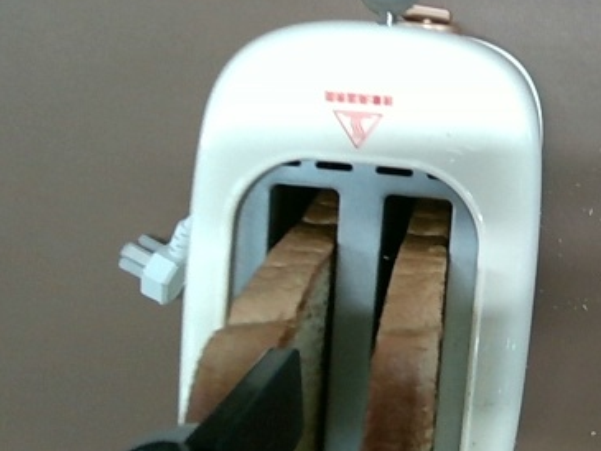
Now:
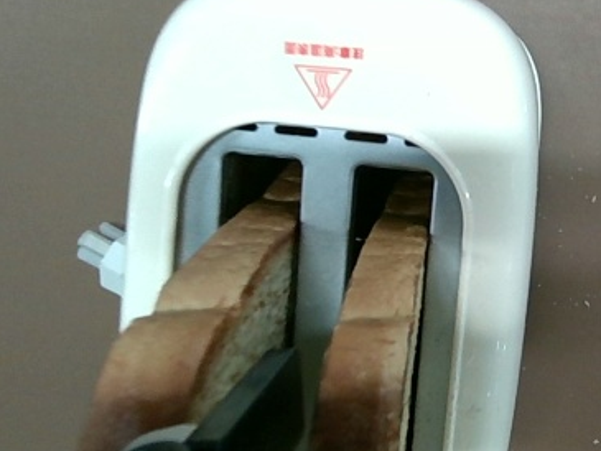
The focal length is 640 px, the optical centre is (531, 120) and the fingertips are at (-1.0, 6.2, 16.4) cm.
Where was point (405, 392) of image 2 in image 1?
[434, 389]
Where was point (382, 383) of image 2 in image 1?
[418, 382]
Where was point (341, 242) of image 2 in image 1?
[373, 261]
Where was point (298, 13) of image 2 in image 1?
[336, 66]
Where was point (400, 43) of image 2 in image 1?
[424, 91]
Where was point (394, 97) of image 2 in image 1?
[419, 138]
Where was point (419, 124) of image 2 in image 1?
[439, 160]
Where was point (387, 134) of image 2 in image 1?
[412, 168]
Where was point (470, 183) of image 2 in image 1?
[483, 210]
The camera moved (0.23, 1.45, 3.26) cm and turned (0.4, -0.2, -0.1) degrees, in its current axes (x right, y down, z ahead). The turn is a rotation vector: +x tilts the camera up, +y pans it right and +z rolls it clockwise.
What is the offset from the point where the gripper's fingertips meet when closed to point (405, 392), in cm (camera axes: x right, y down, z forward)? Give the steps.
In image 1: (434, 389)
Lens distortion: small
With the camera's turn undone = (434, 389) rotated by (-0.4, 0.2, 0.1) degrees = (436, 394)
Shift in x = 436 − 405 = 31 px
Pixels from centre = 436 − 531 = -95 px
Depth = (focal length × move right − pixels from centre × move ahead) / shift = (640 × 0.23 − (-95) × 3.26) / 31 = (147.2 − (-309.7)) / 31 = 456.9 / 31 = 14.7 cm
Right of the camera = (x − centre x) × depth / focal length = (405 − 531) × 14.7 / 640 = -2.9 cm
Down from the camera = (y − centre y) × depth / focal length = (392 − 120) × 14.7 / 640 = 6.2 cm
From the fingertips = (right, down, depth) − fingertips = (-2.9, 6.2, 14.7) − (-1.0, 6.2, 16.4) = (-1.9, 0.0, -1.7) cm
Between the fingers? yes
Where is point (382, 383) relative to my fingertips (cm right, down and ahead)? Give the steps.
In image 1: (418, 382)
Lens distortion: small
With the camera's turn undone = (418, 382) rotated by (-0.4, 0.2, 0.1) degrees = (420, 387)
Shift in x = 420 − 382 = 38 px
Pixels from centre = 420 − 531 = -111 px
Depth = (focal length × move right − pixels from centre × move ahead) / shift = (640 × 0.23 − (-111) × 3.26) / 38 = (147.2 − (-361.86)) / 38 = 509.06 / 38 = 13.4 cm
Right of the camera = (x − centre x) × depth / focal length = (382 − 531) × 13.4 / 640 = -3.1 cm
Down from the camera = (y − centre y) × depth / focal length = (383 − 120) × 13.4 / 640 = 5.5 cm
From the fingertips = (right, down, depth) − fingertips = (-3.1, 5.5, 13.4) − (-1.0, 6.2, 16.4) = (-2.1, -0.7, -3.0) cm
Between the fingers? maybe
